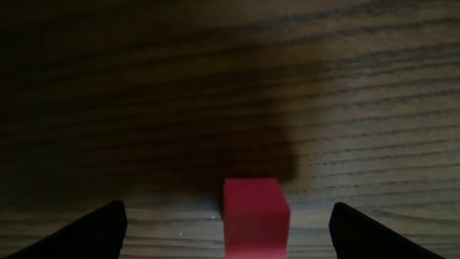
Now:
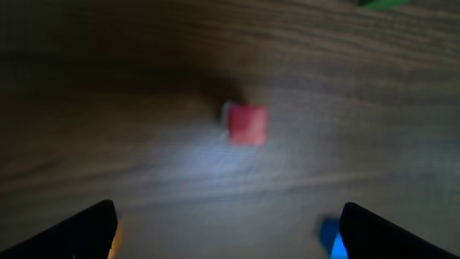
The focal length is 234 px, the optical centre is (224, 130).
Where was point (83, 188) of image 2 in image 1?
out of view
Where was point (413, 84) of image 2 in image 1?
out of view
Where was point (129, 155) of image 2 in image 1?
out of view
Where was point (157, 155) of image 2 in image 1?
out of view
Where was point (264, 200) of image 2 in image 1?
out of view
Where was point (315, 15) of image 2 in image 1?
out of view
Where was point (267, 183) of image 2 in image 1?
out of view
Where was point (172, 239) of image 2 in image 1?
out of view
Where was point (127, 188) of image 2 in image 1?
out of view
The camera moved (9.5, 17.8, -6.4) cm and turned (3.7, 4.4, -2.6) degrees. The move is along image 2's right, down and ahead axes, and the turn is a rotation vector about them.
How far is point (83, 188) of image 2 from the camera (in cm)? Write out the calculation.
Match in image 1: out of view, so can't triangulate
Depth by eye ≈ 21.5 cm
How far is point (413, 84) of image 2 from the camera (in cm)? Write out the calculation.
Match in image 1: out of view, so can't triangulate
Depth by eye ≈ 23.3 cm
